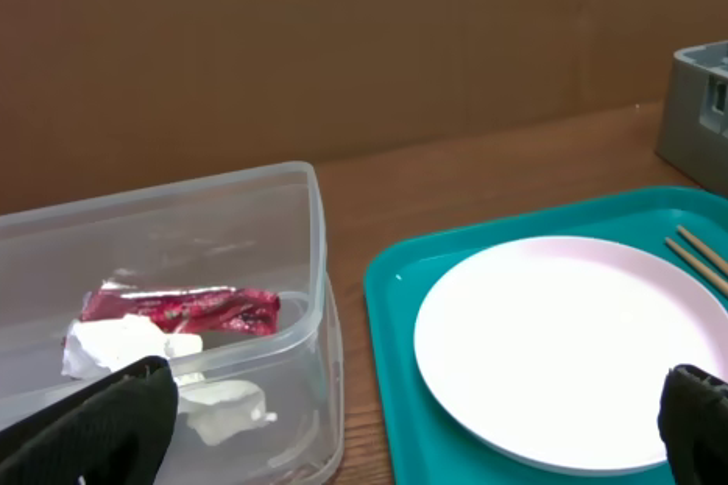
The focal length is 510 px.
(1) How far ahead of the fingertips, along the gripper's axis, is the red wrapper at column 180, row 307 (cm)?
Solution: 18.9 cm
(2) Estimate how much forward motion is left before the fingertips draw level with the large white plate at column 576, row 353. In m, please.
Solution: 0.166 m
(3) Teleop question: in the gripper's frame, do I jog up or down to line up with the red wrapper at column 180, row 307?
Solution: down
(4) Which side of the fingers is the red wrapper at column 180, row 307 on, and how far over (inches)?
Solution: left by 6.0 in
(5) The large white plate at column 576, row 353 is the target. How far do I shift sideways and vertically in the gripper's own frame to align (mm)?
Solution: right by 95 mm / down by 144 mm
